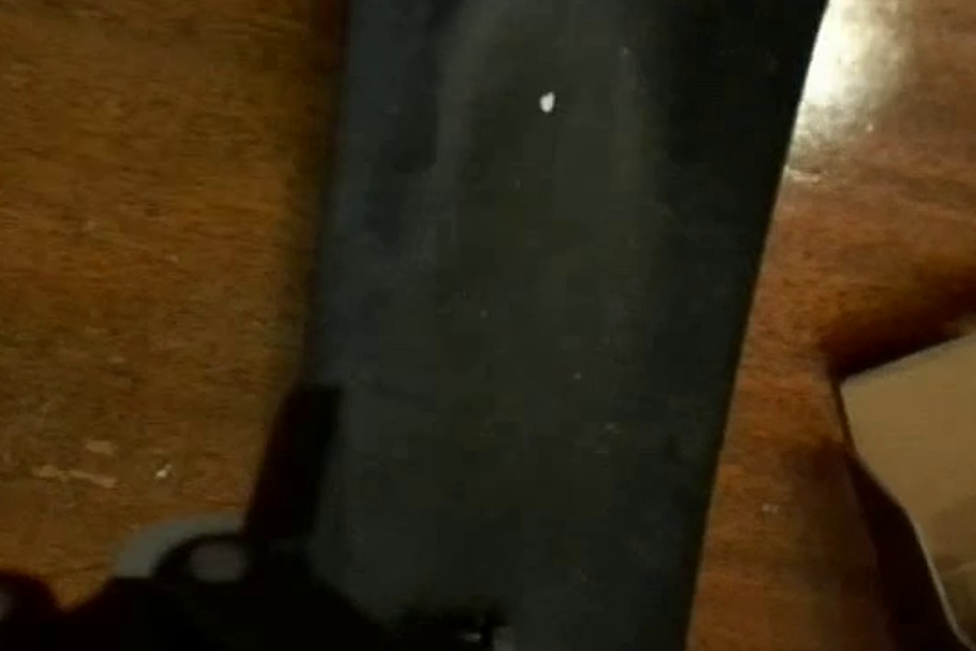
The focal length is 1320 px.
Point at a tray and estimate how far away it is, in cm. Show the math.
Pixel: (547, 238)
Edge pixels: (334, 162), (760, 262)
Apparent size = sqrt((760 - 334)^2 + (262 - 162)^2) = 438 px
Actual size ≈ 10.0 cm
Depth = focal length * actual size / apparent size = 1320 * 10.0 / 438 = 30.1 cm
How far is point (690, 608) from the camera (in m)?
0.336
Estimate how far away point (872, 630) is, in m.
0.356
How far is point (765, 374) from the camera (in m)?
0.331
